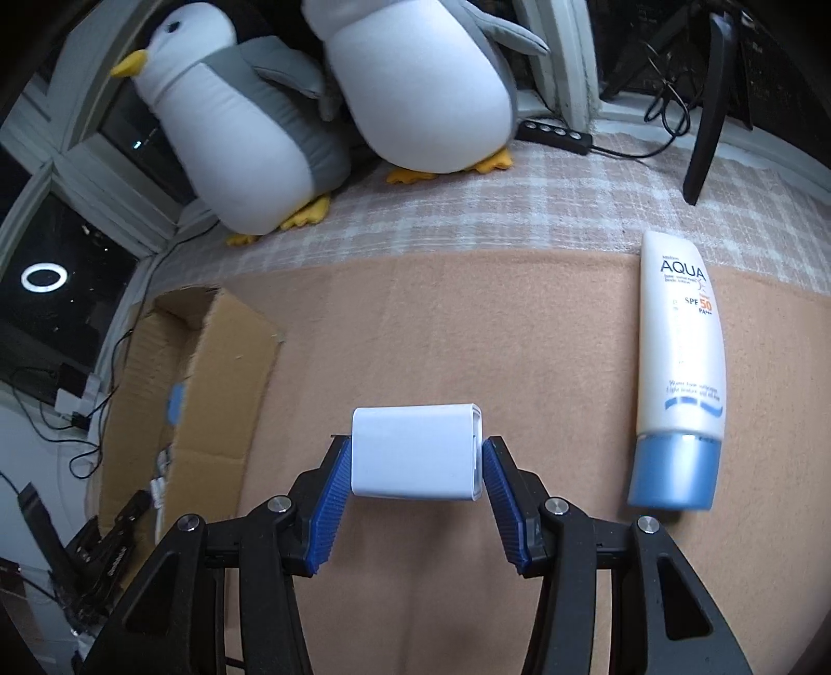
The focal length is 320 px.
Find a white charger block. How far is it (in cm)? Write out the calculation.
Pixel: (411, 450)
Edge pixels: (416, 406), (416, 498)
Size in the image = 498 − 406 = 92 px
True size ≈ 3.3 cm
Distance from the camera = focal length × true size ÷ size in the image = 320 × 3.3 ÷ 92 = 11.5 cm
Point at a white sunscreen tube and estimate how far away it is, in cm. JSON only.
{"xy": [682, 383], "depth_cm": 9.7}
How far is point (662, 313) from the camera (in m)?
0.114
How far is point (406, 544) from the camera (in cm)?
14.1
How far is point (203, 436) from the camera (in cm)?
15.6
